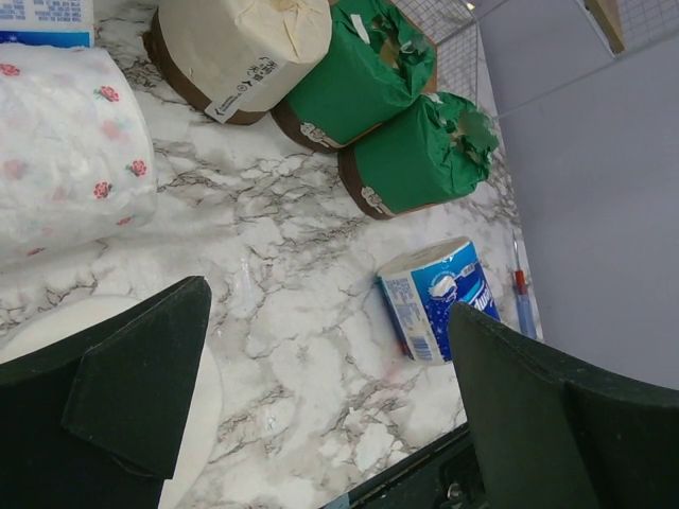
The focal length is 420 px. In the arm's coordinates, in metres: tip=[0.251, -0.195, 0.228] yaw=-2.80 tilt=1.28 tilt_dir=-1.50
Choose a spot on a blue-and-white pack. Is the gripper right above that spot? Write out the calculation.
Blue-and-white pack: pixel (422, 281)
Where the gripper would land: (138, 349)
Gap right in the picture ≈ 0.237 m
Gap up in the picture ≈ 0.075 m
Picture right, in the arm's axes = (cos(yaw), sin(yaw)) = (cos(-2.80), sin(-2.80)) = (-0.942, -0.335)
Picture up, in the arm's axes = (-sin(yaw), cos(yaw)) = (0.335, -0.942)
Move = gap right × picture right + gap up × picture up = 0.237 × (-0.942, -0.335) + 0.075 × (0.335, -0.942) = (-0.198, -0.150) m
New position = tip + move = (0.251, -0.195) + (-0.198, -0.150) = (0.053, -0.345) m
Length of the move = √((-0.198)² + (-0.150)²) = 0.248 m
Lined up (within 0.02 m)? 0.248 ≥ 0.02, so no
